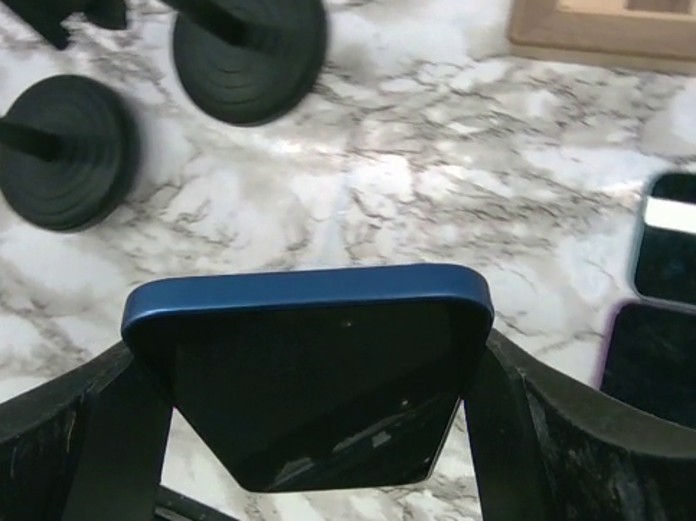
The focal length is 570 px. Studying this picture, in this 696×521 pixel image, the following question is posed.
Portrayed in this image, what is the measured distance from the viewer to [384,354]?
116 millimetres

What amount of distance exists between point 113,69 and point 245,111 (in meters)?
0.126

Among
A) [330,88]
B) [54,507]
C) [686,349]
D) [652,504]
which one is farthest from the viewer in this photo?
[330,88]

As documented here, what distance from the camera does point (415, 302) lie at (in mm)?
100

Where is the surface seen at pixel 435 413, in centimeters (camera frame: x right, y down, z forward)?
(2.3, 3.9, 14.6)

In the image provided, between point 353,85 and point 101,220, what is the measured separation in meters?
0.214

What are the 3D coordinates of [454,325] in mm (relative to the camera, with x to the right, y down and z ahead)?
(20, 13, 109)

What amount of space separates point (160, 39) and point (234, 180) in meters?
0.119

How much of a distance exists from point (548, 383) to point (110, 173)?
36.8 cm

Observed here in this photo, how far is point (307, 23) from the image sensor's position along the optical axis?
0.352 meters

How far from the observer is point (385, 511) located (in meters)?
0.370

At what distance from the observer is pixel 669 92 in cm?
30.5

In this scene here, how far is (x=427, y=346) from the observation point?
0.115 meters

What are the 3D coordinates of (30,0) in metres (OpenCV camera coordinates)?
(-0.111, -0.091, 0.195)

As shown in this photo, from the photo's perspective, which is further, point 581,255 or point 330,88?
point 330,88

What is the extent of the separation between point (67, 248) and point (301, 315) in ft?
1.316

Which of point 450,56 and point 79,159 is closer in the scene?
point 450,56

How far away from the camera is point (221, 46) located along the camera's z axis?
36.8 cm

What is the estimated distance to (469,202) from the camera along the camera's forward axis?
1.120ft

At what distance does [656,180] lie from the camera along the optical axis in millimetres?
304

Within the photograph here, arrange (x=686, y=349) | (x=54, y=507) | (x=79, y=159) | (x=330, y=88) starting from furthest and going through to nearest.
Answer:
1. (x=79, y=159)
2. (x=330, y=88)
3. (x=686, y=349)
4. (x=54, y=507)

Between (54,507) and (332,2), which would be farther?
(332,2)

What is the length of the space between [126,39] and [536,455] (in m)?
0.425
